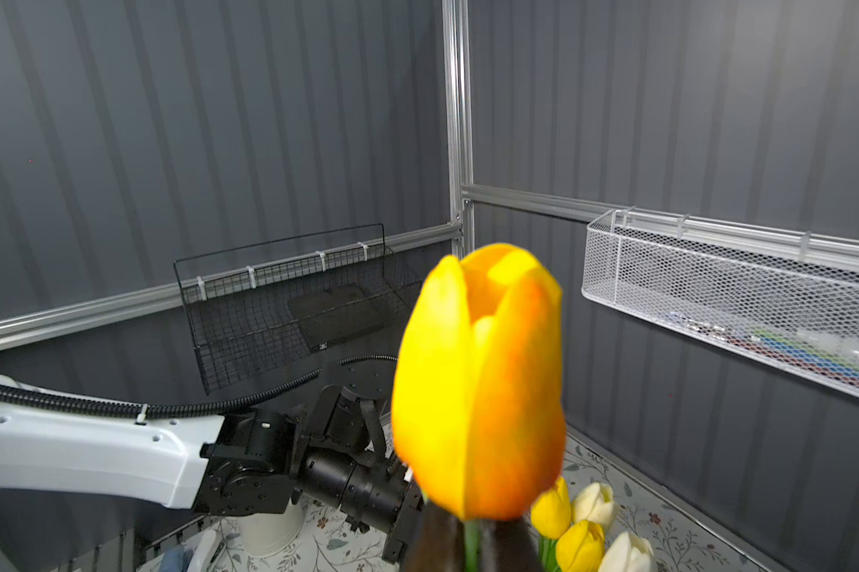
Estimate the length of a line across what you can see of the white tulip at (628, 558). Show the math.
Actual span ≈ 3.3 cm
Edges: (603, 558), (653, 558)
Span in pixels = 653 - 603 = 50 px
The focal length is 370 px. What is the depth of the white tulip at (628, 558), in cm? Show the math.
Depth = focal length · actual span / span in pixels = 370 · 3.3 / 50 = 24.4 cm
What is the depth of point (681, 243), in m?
0.542
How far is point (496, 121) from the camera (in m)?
0.825
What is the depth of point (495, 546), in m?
0.061
